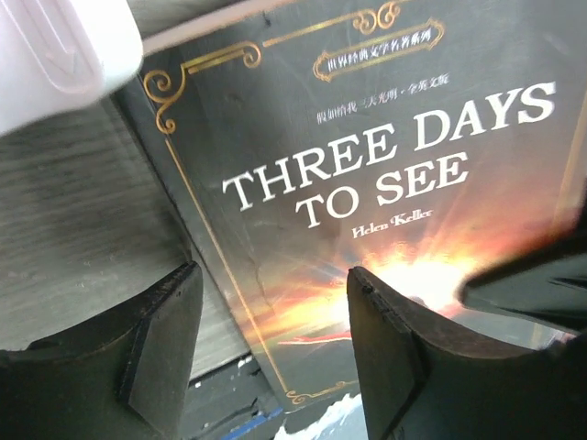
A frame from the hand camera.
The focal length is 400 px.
Could you figure out which of point (284, 371) and point (529, 98) is farther away? point (284, 371)
I want to know how far point (384, 224) is from the camera. [cm] A rough figure will do. 16
For this image, determine the depth of point (551, 156). [cm] A rough figure will do. 16
